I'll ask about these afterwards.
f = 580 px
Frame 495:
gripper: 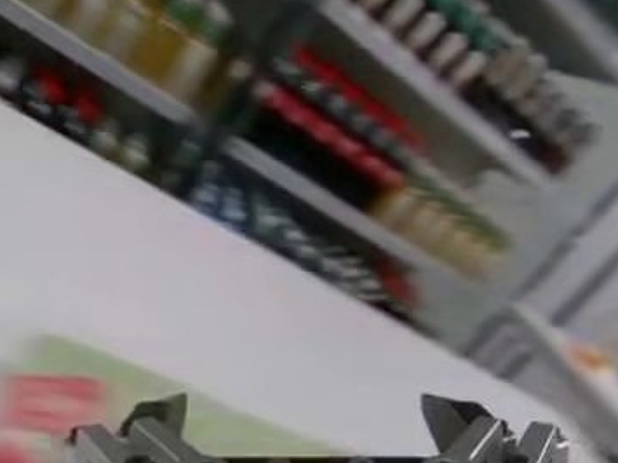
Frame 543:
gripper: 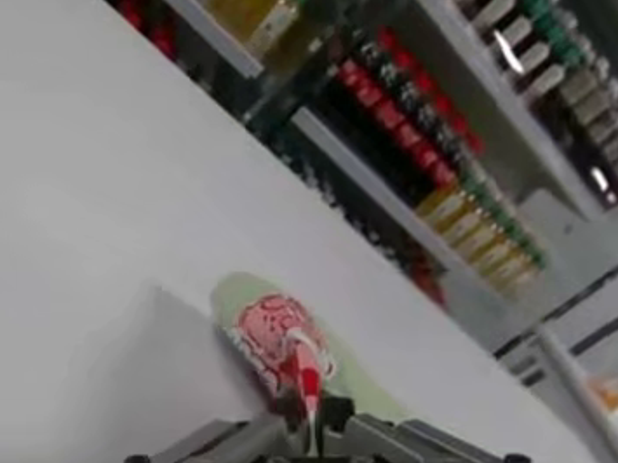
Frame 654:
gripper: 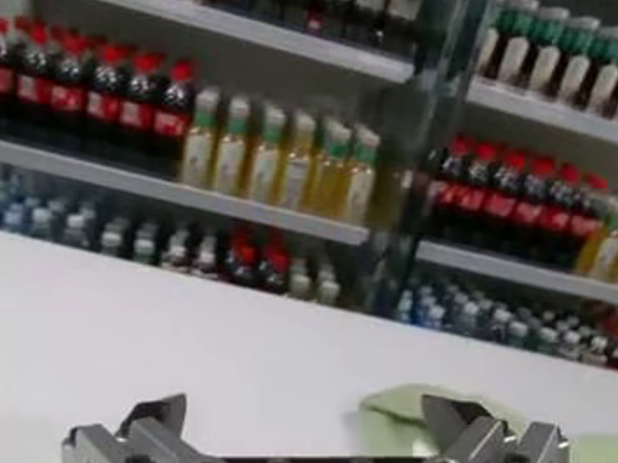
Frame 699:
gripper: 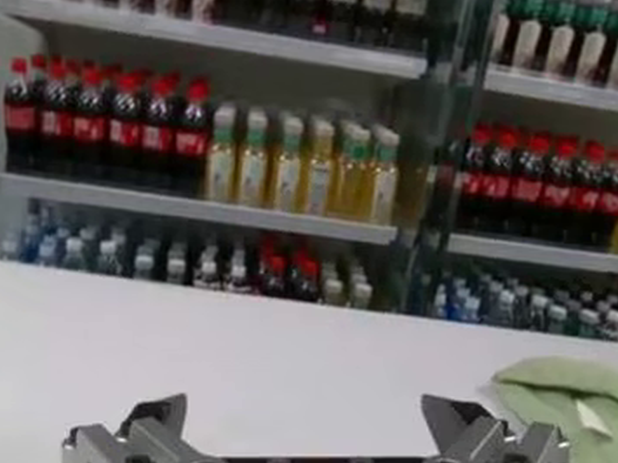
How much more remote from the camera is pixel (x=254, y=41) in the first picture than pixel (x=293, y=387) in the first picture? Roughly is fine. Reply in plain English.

Seen from the camera, pixel (x=254, y=41) in the first picture lies further off than pixel (x=293, y=387) in the first picture by about 72 centimetres.

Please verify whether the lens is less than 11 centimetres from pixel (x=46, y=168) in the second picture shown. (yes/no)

no

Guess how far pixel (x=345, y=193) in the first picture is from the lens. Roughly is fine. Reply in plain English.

From the lens, pixel (x=345, y=193) in the first picture is about 146 centimetres away.

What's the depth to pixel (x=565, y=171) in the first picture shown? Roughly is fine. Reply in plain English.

Pixel (x=565, y=171) in the first picture shown has a depth from the camera of 166 centimetres.

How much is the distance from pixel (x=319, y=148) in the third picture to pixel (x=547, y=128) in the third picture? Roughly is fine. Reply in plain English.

Between pixel (x=319, y=148) in the third picture and pixel (x=547, y=128) in the third picture, the distance is 70 centimetres.

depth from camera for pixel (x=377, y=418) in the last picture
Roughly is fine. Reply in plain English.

By my estimate, pixel (x=377, y=418) in the last picture is 39 centimetres from the camera.

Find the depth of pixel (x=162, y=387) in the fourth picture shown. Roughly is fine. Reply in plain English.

The distance between the lens and pixel (x=162, y=387) in the fourth picture shown is 38 centimetres.

